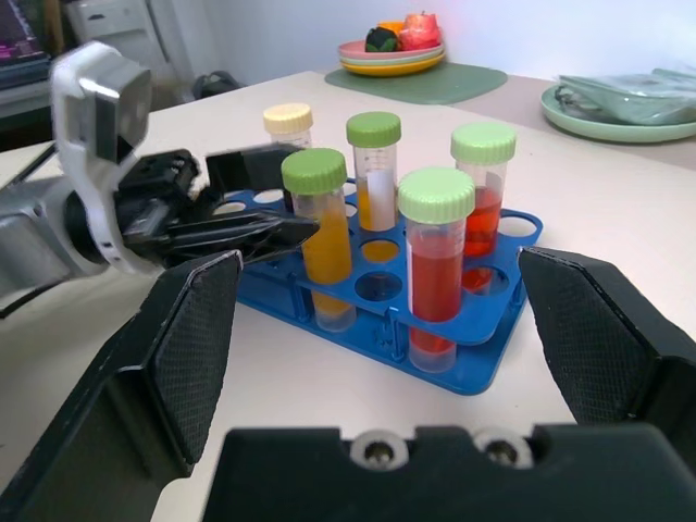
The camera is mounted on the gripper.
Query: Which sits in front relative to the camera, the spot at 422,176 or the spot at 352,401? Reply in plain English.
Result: Should be the spot at 422,176.
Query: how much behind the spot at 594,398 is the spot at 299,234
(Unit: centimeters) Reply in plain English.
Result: The spot at 299,234 is 16.2 cm farther back.
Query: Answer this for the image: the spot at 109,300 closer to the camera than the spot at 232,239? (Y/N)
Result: N
